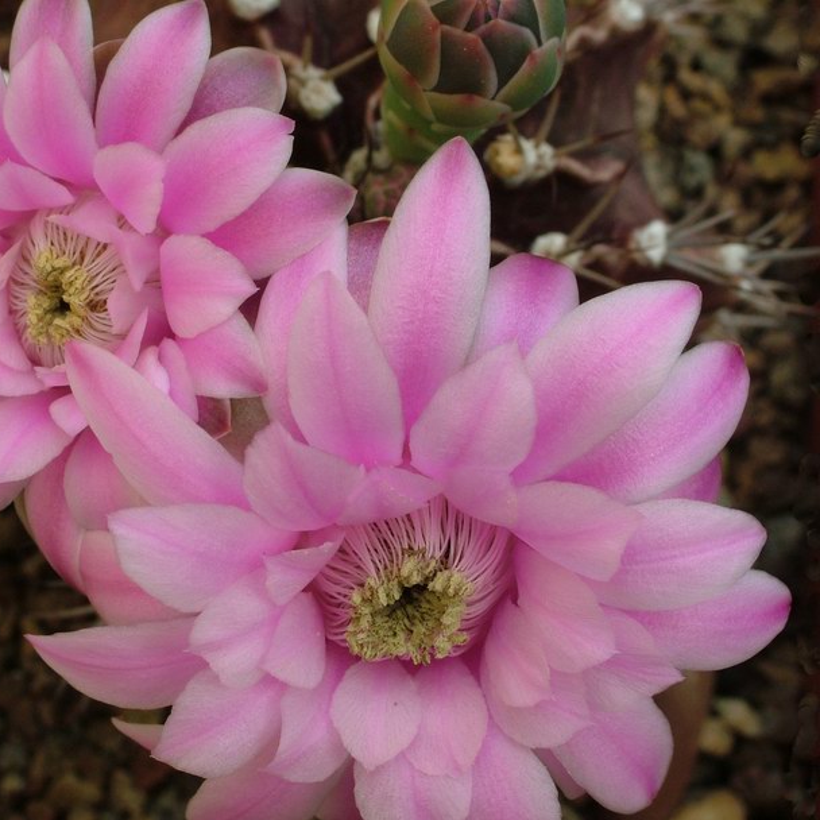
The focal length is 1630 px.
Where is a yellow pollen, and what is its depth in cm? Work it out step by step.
Location: (409, 611)
Opposite edges: (348, 642), (470, 581)
Size in the image = sqrt((470 - 348)^2 + (642 - 581)^2) = 136 px
True size ≈ 1.2 cm
Depth = focal length * true size / size in the image = 1630 * 1.2 / 136 = 14.4 cm
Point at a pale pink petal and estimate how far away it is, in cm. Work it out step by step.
Location: (433, 274)
Opposite edges: (409, 422), (457, 139)
Size in the image = sqrt((457 - 409)^2 + (422 - 139)^2) = 287 px
True size ≈ 2.4 cm
Depth = focal length * true size / size in the image = 1630 * 2.4 / 287 = 13.6 cm
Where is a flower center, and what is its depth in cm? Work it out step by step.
Location: (414, 584)
Opposite edges: (327, 619), (509, 546)
Size in the image = sqrt((509 - 327)^2 + (619 - 546)^2) = 196 px
True size ≈ 1.7 cm
Depth = focal length * true size / size in the image = 1630 * 1.7 / 196 = 14.1 cm
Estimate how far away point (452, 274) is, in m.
0.135
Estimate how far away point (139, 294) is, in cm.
15.1
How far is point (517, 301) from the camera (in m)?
0.141
